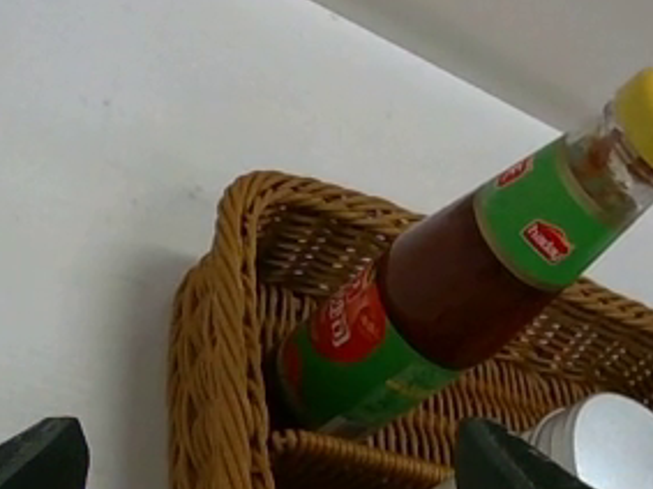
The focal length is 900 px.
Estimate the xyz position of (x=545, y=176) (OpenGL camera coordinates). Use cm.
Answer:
(6.4, 1.9, -26.7)

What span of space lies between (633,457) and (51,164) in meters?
0.27

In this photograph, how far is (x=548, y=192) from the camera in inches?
10.47

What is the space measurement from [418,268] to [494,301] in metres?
0.03

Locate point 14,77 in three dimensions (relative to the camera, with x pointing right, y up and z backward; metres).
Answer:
(-0.138, 0.073, -0.401)

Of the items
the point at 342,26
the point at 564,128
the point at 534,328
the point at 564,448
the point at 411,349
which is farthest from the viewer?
the point at 564,128

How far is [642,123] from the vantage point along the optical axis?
248mm

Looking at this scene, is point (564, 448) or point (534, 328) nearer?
point (564, 448)

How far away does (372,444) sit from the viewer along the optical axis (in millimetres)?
374

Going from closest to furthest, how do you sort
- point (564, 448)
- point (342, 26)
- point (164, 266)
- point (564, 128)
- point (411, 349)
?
point (564, 448)
point (411, 349)
point (164, 266)
point (342, 26)
point (564, 128)

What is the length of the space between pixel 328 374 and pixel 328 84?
0.26 meters

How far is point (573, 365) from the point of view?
0.47 metres

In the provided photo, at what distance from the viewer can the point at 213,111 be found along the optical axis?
1.529ft

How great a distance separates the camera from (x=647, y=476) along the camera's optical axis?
8.29 inches

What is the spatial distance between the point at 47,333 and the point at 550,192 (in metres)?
0.19

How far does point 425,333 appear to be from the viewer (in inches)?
11.68

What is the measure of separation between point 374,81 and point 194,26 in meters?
0.13

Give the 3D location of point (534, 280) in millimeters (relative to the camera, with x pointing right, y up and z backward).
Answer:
(63, -11, -276)

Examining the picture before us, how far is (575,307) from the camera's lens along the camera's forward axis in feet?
1.46

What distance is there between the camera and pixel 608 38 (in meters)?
0.66

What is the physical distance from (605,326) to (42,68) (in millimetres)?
300

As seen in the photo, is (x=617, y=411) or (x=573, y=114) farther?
(x=573, y=114)
